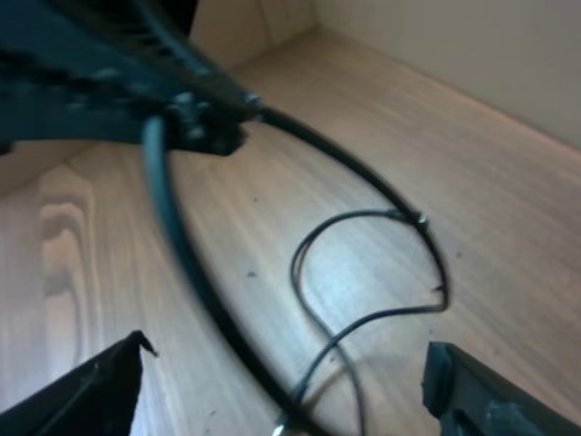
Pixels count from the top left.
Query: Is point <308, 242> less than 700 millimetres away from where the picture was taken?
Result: yes
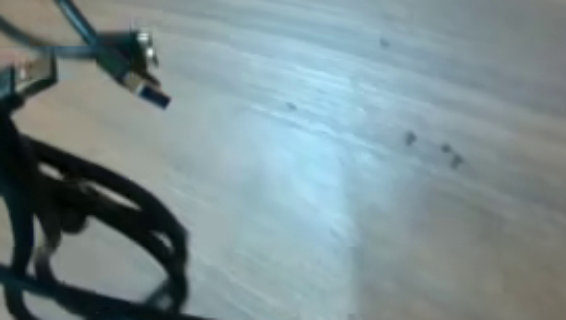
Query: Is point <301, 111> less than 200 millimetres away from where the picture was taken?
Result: no
